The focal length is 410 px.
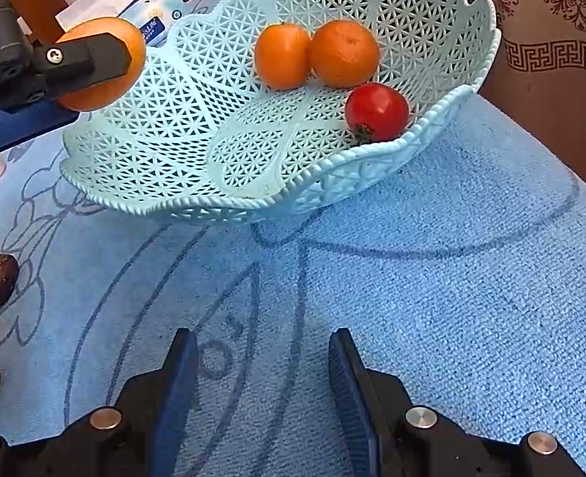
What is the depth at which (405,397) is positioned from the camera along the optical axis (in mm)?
87

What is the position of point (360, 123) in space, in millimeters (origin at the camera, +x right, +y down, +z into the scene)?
(30, -50, 173)

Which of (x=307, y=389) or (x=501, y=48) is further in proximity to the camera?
(x=501, y=48)

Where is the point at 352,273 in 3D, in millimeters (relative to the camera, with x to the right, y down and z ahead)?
(21, 12, 145)

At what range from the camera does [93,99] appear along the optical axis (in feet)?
0.444

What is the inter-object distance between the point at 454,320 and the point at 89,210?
0.230 meters

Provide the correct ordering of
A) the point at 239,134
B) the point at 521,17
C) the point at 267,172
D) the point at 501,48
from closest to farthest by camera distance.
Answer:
the point at 267,172, the point at 239,134, the point at 521,17, the point at 501,48

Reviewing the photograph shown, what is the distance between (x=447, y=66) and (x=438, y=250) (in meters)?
0.096

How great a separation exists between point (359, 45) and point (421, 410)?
7.18 inches

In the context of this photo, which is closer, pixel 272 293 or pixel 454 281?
pixel 454 281

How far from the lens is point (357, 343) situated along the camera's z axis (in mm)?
126

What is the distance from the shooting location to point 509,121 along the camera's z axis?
167mm

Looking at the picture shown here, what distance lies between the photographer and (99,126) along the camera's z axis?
201mm

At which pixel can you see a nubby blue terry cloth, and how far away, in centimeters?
(499, 335), 10.8 centimeters

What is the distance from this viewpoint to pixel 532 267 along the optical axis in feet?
0.384

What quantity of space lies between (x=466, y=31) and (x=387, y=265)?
0.380 ft

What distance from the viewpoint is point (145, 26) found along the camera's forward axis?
0.398 meters

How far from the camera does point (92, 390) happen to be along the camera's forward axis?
155 millimetres
